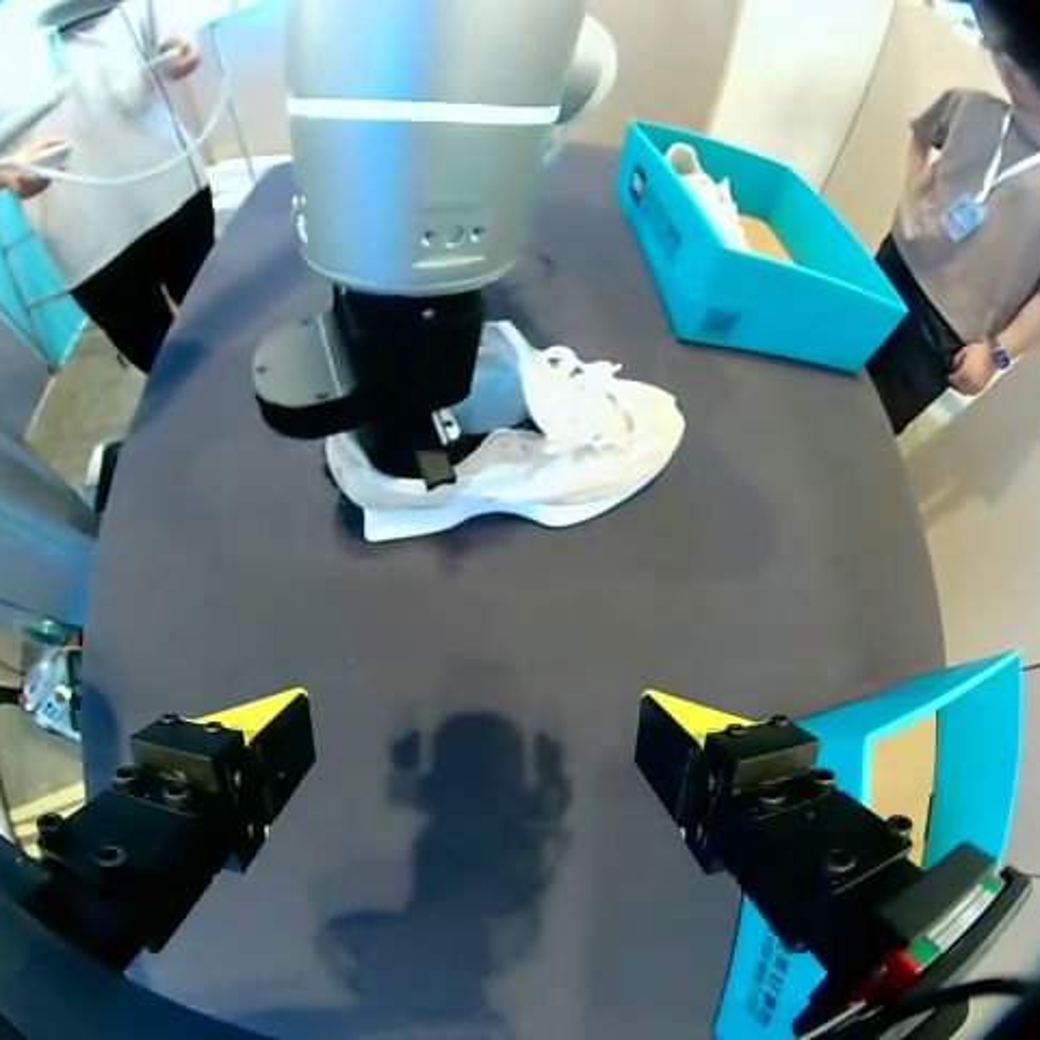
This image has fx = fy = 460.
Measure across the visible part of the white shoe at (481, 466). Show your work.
Actual span ≈ 23.0 cm
Endpoints: (378, 540), (616, 370)
Apparent span = √((616 - 378)² + (540 - 370)²) = 292 px
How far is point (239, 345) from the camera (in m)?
0.454
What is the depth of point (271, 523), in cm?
37.9
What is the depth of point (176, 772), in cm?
6.6
